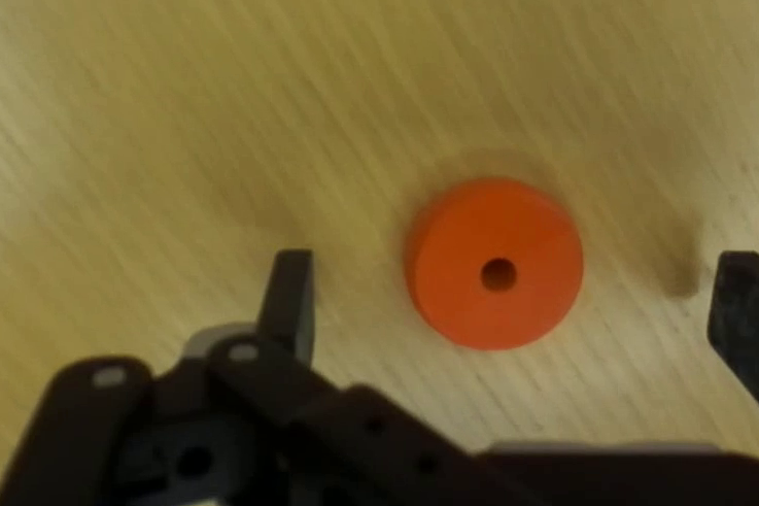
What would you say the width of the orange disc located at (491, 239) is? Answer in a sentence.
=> The physical width of the orange disc located at (491, 239) comes out to 3.7cm.
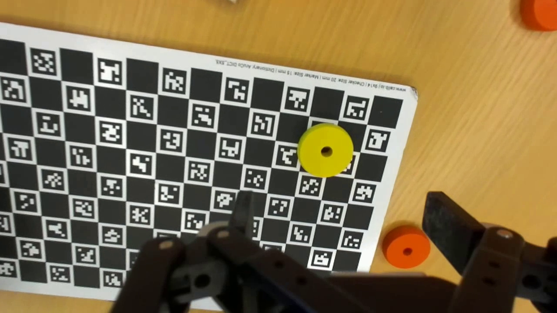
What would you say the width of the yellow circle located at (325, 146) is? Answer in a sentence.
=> The physical width of the yellow circle located at (325, 146) comes out to 3.6cm.
